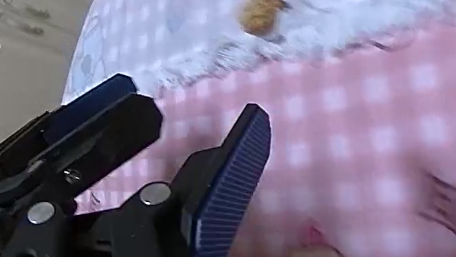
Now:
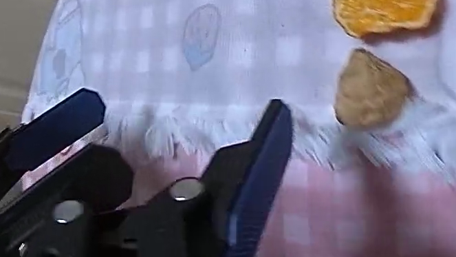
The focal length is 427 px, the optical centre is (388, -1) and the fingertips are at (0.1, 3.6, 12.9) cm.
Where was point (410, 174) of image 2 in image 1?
[288, 59]
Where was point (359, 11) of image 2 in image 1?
out of view
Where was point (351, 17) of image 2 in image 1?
out of view
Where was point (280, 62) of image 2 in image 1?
[220, 14]
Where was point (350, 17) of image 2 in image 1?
out of view
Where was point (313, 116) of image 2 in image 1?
[236, 38]
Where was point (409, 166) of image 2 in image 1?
[287, 54]
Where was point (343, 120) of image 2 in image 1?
[247, 29]
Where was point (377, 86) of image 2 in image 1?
[260, 2]
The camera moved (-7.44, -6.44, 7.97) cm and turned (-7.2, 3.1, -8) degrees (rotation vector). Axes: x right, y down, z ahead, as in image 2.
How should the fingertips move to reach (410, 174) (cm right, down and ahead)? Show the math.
Match in image 1: (288, 59)
Lens distortion: significant, but it mostly cancels in the depth
Corrected for the turn = (288, 59) rotated by (7.2, -3.1, 8) degrees = (260, -11)
Shift in y = -11 − 174 = -185 px
Pixels from centre = -11 − (-1) = -10 px
Depth = (focal length × move down − pixels from centre × move ahead) / shift = (427 × (-6.44) − (-10) × 7.97) / (-185) = (-2749.88 − (-79.7)) / (-185) = -2670.18 / (-185) = 14.4 cm
Right of the camera ≈ 0.8 cm
Down from the camera ≈ 6.3 cm
From the fingertips = (right, down, depth) − fingertips = (0.8, 6.3, 14.4) − (0.1, 3.6, 12.9) = (0.7, 2.7, 1.5) cm
Between the fingers? no
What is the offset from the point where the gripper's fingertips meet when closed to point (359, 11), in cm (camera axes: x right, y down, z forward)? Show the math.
Match in image 1: out of view, so can't triangulate
Estimated depth ≈ 15.5 cm
Right of the camera = (x − centre x) × depth / focal length = (359 − 388) × 15.5 / 427 = -1.1 cm
Down from the camera = (y − centre y) × depth / focal length = (11 − (-1)) × 15.5 / 427 = 0.4 cm
From the fingertips = (right, down, depth) − fingertips = (-1.1, 0.4, 15.5) − (0.1, 3.6, 12.9) = (-1.2, -3.2, 2.6) cm
Between the fingers? no
